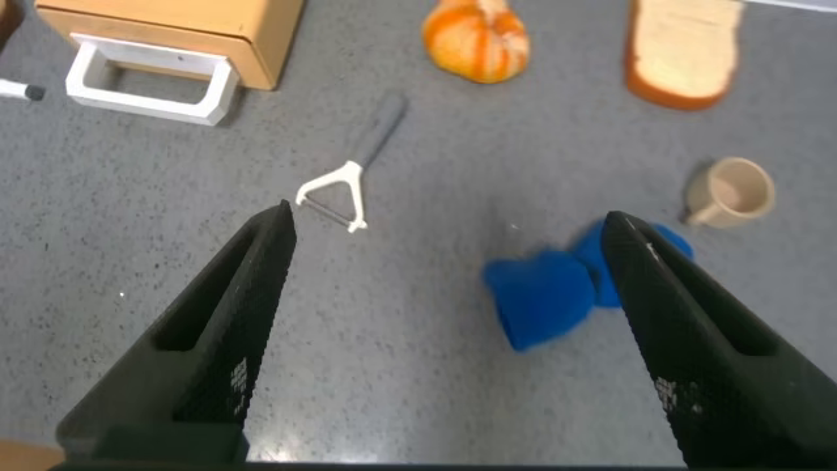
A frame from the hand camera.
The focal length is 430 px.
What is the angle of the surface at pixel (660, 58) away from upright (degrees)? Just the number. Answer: 89
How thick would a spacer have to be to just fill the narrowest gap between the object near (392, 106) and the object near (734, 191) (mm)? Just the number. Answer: 271
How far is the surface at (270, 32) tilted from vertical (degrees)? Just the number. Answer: 0
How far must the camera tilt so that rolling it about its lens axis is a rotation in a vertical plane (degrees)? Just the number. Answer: 74
